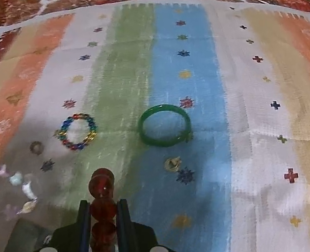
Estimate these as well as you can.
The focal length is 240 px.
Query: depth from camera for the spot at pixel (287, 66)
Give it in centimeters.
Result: 39.7 centimetres
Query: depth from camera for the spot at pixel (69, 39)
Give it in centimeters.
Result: 51.2 centimetres
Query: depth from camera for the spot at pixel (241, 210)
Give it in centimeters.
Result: 25.3 centimetres
